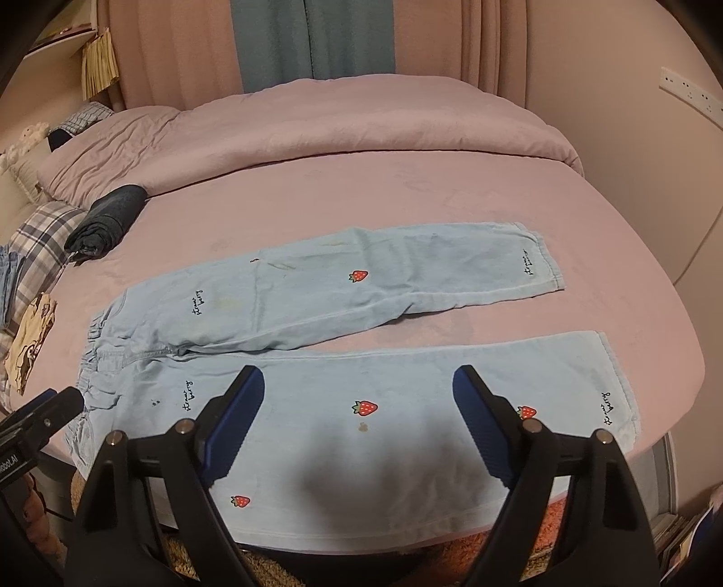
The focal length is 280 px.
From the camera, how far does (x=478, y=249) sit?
0.31 m

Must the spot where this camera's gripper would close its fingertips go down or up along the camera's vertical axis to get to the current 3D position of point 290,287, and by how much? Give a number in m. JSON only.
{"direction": "up", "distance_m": 0.048}

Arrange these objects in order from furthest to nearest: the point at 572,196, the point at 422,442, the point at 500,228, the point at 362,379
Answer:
the point at 572,196, the point at 500,228, the point at 362,379, the point at 422,442

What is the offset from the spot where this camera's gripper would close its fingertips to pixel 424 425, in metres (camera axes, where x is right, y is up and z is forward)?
(0.051, -0.070, 0.082)

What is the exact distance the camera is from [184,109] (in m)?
1.00

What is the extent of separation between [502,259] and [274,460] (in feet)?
1.06

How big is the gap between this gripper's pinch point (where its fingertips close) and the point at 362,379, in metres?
0.12

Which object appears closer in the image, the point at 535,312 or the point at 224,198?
the point at 535,312

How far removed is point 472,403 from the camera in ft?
0.31

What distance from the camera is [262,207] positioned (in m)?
0.46

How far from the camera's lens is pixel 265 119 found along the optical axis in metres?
0.65

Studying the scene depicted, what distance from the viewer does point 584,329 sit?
25.1cm

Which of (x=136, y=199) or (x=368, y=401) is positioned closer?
(x=368, y=401)

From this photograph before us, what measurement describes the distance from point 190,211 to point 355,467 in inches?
22.61

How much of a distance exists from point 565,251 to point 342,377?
1.193 feet

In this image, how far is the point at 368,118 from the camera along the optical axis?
21.44 inches

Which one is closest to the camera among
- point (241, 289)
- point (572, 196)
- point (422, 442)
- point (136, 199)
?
point (422, 442)

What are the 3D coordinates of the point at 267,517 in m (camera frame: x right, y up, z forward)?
(-0.078, -0.181, 0.167)

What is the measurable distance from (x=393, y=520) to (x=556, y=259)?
37.7 centimetres

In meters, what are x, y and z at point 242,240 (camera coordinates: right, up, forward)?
(-0.188, 0.091, 0.406)

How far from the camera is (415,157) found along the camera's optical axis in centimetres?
53.9

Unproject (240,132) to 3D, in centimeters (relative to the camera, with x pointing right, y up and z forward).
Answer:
(-31.7, 43.2, 58.1)

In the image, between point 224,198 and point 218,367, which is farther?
point 224,198

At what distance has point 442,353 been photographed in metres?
0.25

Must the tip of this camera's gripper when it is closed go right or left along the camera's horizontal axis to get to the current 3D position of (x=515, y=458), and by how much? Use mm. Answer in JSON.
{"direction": "right", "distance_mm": 44}

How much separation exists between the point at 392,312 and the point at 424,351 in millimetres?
49

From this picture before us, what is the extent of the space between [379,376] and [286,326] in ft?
0.33
